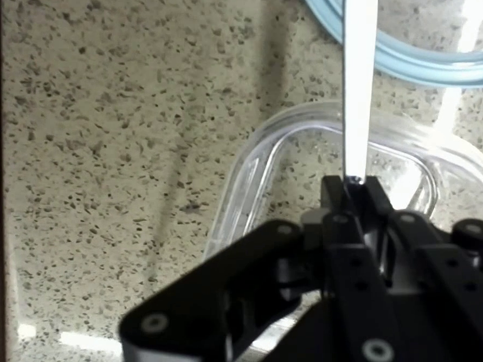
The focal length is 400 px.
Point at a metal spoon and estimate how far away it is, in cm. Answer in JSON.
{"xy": [360, 81], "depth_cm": 14.4}
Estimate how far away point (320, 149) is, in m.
0.230
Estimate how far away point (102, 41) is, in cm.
22.0
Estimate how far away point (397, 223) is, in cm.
13.6
